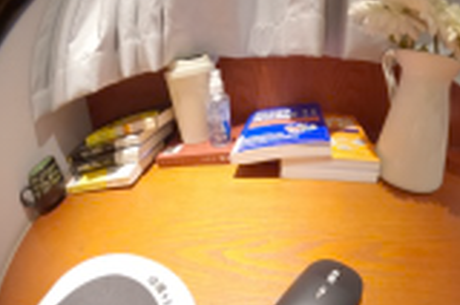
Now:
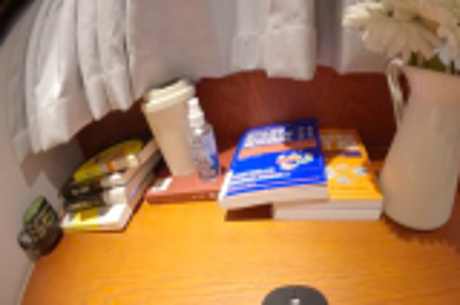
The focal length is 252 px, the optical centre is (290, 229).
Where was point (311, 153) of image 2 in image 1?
[316, 124]
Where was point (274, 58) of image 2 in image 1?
[290, 40]
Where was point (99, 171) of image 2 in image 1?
[113, 134]
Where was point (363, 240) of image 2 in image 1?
[363, 196]
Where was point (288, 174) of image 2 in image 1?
[296, 136]
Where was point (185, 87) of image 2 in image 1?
[207, 61]
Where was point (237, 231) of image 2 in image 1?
[245, 185]
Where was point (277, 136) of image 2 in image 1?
[284, 114]
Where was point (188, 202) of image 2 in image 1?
[197, 165]
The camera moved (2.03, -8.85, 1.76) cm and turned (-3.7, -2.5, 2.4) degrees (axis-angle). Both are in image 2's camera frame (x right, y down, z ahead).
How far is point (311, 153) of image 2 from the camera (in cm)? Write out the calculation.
In image 1: (316, 124)
Lens distortion: too large to triangulate
Estimated depth ≈ 36.1 cm
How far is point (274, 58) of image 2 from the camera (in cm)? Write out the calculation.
In image 1: (290, 40)
Lens distortion: too large to triangulate
Estimated depth ≈ 25.7 cm
